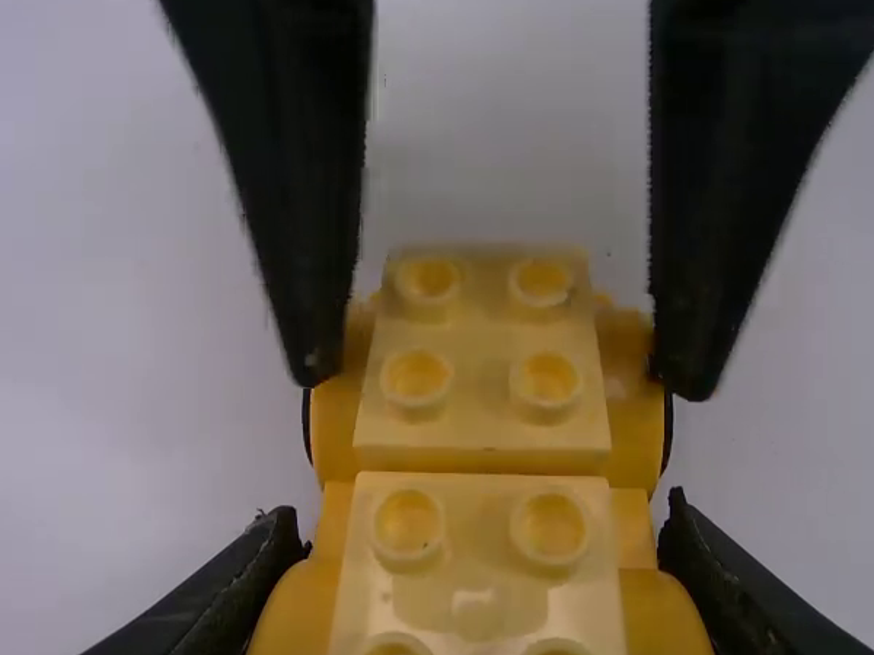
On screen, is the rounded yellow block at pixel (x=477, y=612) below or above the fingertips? below
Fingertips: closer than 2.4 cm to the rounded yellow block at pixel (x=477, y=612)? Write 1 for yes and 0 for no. 0
